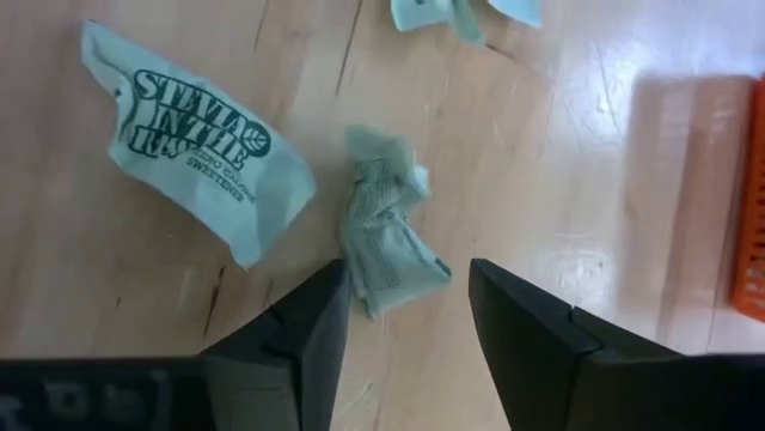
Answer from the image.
**The arm must reach the flatter packet at [199, 132], starting from the crumpled packet at [385, 240]; which direction across the image is that, right or left?
[A] left [B] right**
A

**If the crumpled packet at [385, 240] and the flatter packet at [199, 132] were packed into a tray keeping their left-to-right order from the photo, which end would the flatter packet at [199, 132] go in, right or left?
[A] right [B] left**
B

**If you pan a magnifier upward starting at the photo's bottom edge, which of the crumpled packet at [385, 240] or the flatter packet at [199, 132] does it pass over first?
[A] the flatter packet [B] the crumpled packet**
B

